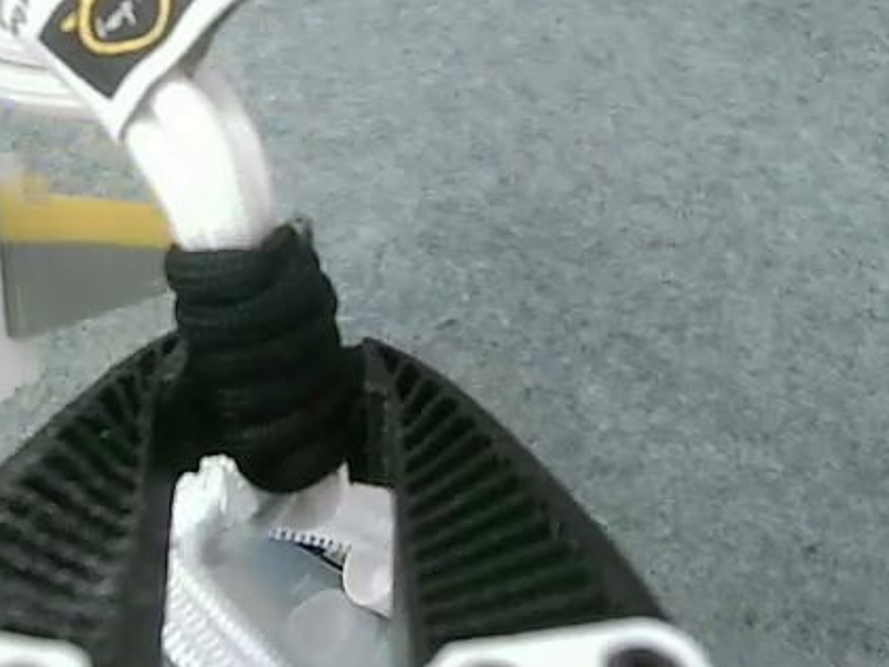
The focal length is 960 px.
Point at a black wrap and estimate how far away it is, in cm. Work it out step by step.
Location: (271, 382)
Edge pixels: (187, 379), (341, 348)
Size in pixels = √((341 − 187)² + (379 − 348)²) = 157 px
Actual size ≈ 2.0 cm
Depth = focal length × actual size / size in pixels = 960 × 2.0 / 157 = 12.2 cm
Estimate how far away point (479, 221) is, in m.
0.382
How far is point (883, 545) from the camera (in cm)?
33.7
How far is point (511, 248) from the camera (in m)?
0.378
